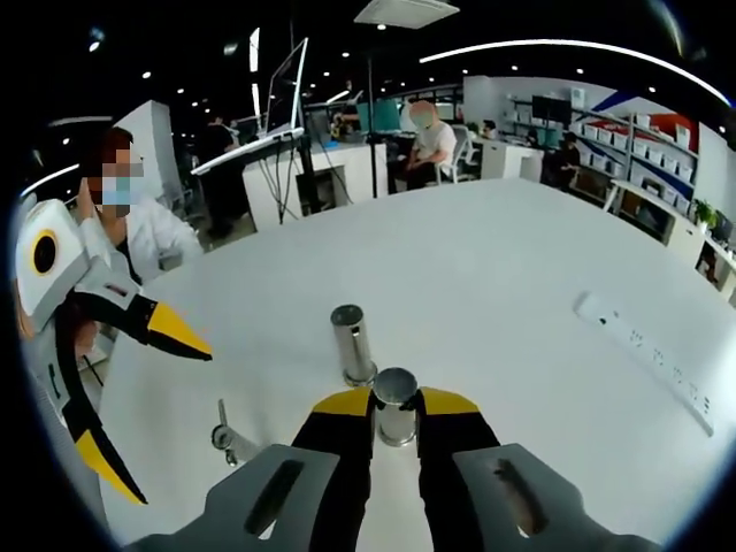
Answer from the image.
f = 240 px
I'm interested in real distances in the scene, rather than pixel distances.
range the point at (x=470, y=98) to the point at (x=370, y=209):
556.1 cm
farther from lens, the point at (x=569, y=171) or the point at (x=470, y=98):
The point at (x=470, y=98)
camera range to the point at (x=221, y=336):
21.2 cm
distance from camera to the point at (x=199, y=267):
33.9 cm
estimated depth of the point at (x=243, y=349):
19.9 cm
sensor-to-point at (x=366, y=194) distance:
200.1 cm
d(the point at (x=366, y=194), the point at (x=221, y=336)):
195.9 cm
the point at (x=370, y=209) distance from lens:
46.7 cm
